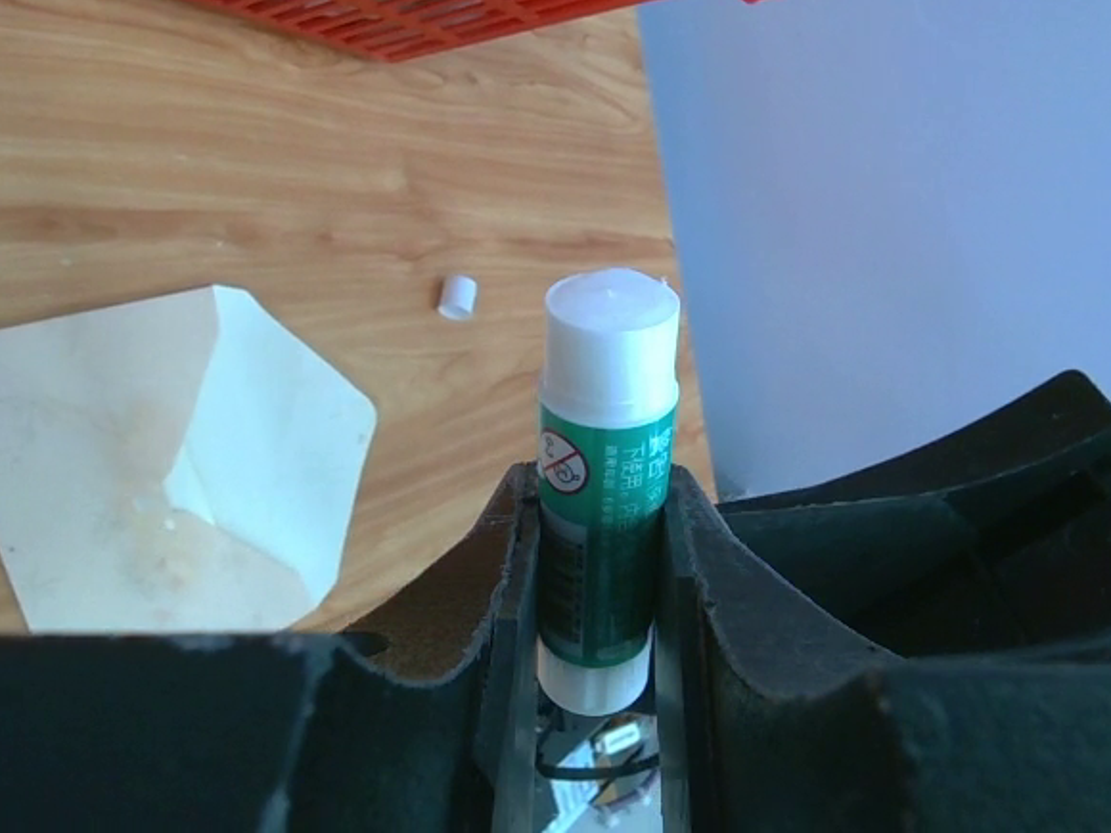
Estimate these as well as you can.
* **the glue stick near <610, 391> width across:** 0.7 inches.
